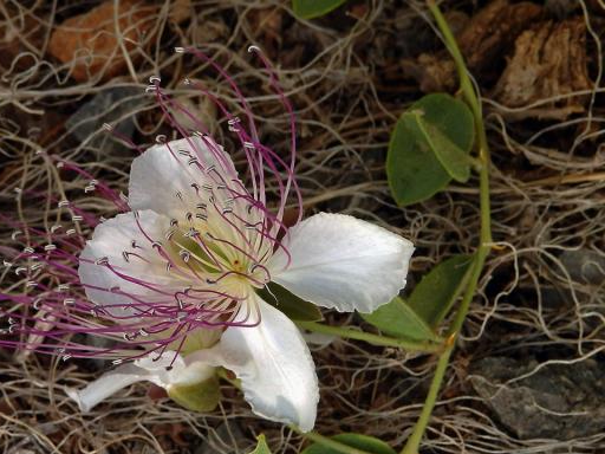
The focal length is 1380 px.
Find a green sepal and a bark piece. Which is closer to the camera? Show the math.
Green sepal: at (290, 304), depth ≈ 27.5 cm
Bark piece: at (547, 71), depth ≈ 31.7 cm
Comparison: 27.5 < 31.7
Answer: green sepal
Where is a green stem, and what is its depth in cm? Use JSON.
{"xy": [370, 337], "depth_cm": 28.3}
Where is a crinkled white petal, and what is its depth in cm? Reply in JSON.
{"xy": [141, 375], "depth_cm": 27.6}
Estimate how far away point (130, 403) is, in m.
0.327
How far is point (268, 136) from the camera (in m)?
0.337
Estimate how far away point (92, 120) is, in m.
0.339
